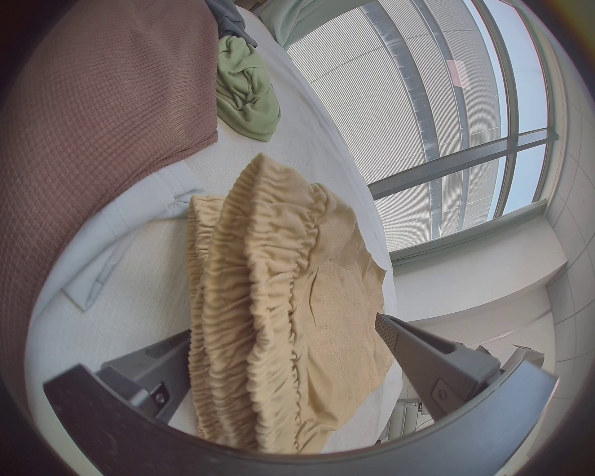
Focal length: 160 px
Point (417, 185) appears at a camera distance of 118.9 cm.
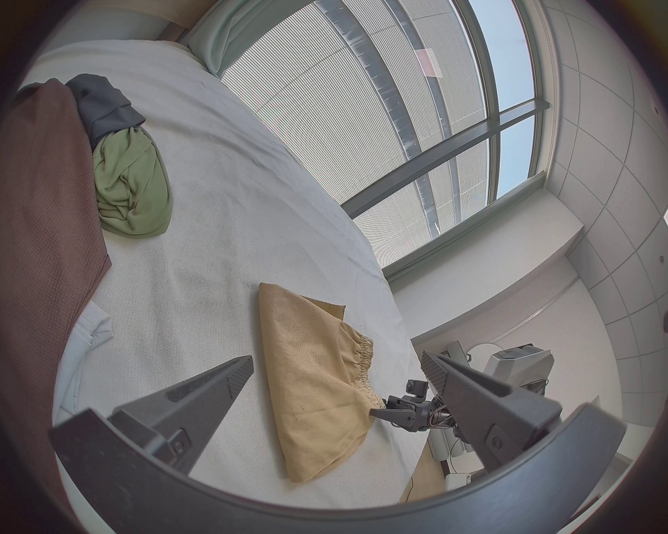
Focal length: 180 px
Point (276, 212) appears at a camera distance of 40.7 cm.
